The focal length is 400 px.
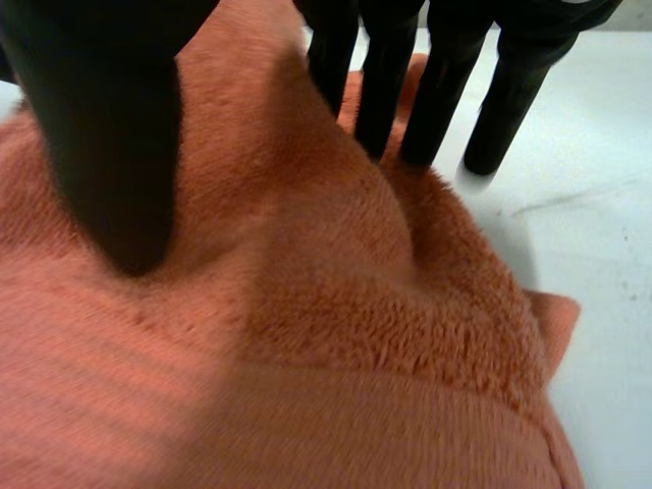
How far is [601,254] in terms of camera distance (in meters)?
0.159

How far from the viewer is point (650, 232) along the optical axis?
16.9 centimetres

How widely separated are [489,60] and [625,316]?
0.347 m

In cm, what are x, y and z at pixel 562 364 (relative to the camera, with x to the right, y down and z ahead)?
(7.3, 3.7, 12.1)

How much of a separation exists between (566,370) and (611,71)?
1.193ft

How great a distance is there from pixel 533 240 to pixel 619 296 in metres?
0.037

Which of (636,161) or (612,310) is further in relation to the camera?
(636,161)

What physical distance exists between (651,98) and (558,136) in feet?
0.388

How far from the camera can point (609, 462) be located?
9.9cm

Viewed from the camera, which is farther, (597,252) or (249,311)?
(597,252)

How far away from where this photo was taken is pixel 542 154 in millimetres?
229

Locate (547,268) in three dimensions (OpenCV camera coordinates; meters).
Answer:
(0.087, 0.011, 0.154)

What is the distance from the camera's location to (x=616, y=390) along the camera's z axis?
11.3cm

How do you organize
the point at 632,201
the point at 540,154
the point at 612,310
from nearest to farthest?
1. the point at 612,310
2. the point at 632,201
3. the point at 540,154

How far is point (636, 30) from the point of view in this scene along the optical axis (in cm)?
53.2

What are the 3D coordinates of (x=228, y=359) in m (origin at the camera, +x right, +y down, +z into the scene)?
(-0.023, 0.029, 0.099)

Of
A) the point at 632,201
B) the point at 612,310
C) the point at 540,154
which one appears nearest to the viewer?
the point at 612,310

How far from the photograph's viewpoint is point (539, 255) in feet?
0.526

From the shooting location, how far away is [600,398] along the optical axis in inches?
4.38

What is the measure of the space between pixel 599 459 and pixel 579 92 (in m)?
0.306

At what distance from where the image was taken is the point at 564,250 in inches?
6.38
